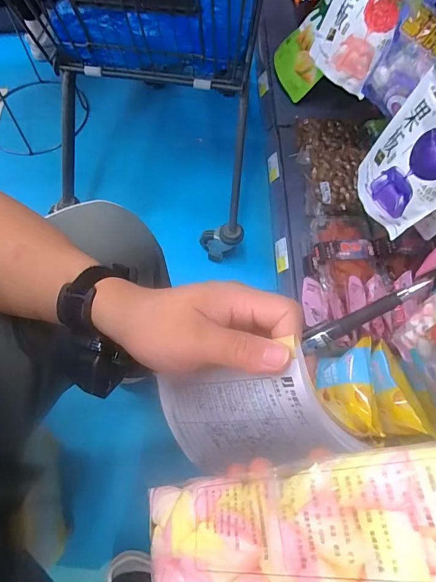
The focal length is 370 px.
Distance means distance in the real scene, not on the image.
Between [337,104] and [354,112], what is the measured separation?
0.166 ft

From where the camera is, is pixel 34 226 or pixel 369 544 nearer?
pixel 369 544

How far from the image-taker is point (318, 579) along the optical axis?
0.14 metres

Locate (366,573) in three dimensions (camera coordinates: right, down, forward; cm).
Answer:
(4.9, 9.5, 12.9)

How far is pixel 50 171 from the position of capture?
47.57 inches

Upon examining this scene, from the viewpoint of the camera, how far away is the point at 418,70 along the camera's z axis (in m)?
0.62

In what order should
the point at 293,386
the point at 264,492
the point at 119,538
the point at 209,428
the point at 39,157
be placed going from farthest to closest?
the point at 39,157 → the point at 119,538 → the point at 209,428 → the point at 293,386 → the point at 264,492

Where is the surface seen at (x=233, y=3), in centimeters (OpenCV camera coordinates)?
(2.4, -49.2, 62.1)

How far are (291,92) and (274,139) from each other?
142 millimetres

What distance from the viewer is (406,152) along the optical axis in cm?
57.0

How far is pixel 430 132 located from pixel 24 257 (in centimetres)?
55.3

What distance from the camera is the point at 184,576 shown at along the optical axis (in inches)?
6.86

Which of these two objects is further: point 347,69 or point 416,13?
point 347,69

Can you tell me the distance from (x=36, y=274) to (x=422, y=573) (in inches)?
11.76

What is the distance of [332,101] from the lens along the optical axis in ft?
3.21

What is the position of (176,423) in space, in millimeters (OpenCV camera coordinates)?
(-35, 108, 298)

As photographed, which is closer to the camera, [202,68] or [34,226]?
[34,226]

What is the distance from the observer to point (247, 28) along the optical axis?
0.68 meters

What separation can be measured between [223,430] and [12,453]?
1.062 feet

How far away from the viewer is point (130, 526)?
2.621 feet

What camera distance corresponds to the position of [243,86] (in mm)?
728

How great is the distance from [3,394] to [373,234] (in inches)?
30.10

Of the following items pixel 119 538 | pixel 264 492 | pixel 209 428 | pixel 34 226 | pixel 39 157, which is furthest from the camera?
pixel 39 157
